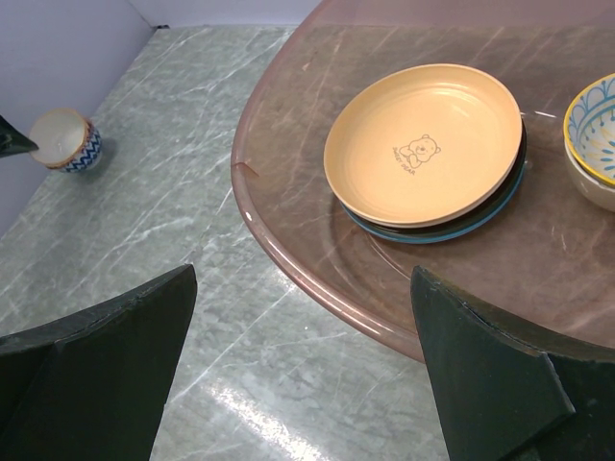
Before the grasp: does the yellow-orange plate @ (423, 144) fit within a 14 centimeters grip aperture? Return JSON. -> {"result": false}
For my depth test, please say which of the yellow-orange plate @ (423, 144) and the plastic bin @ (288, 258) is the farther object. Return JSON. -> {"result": "yellow-orange plate"}
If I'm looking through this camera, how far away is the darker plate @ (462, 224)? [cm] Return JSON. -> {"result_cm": 35.8}
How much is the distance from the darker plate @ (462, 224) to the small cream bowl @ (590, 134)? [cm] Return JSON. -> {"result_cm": 13.3}
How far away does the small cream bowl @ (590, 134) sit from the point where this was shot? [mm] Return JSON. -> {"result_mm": 330}
